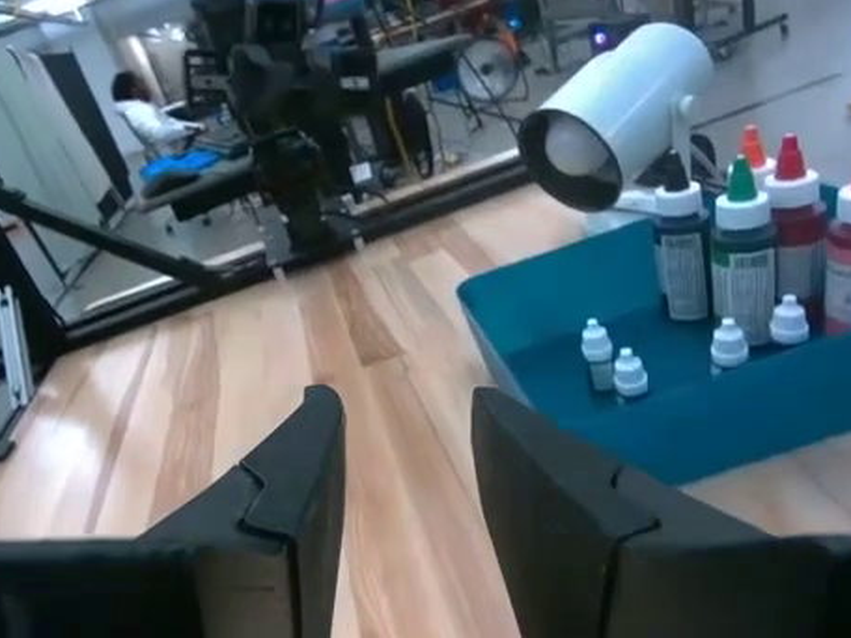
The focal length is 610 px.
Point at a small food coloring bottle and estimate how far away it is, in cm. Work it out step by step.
Location: (790, 187)
Endpoints: (786, 135), (810, 318)
Span in the image = √((810 − 786)² + (318 − 135)²) = 185 px
Real span ≈ 11.4 cm
Depth = focal length × real span ÷ span in the image = 610 × 11.4 ÷ 185 = 37.6 cm
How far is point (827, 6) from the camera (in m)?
4.326
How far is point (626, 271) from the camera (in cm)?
44.4
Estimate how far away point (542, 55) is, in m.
5.025
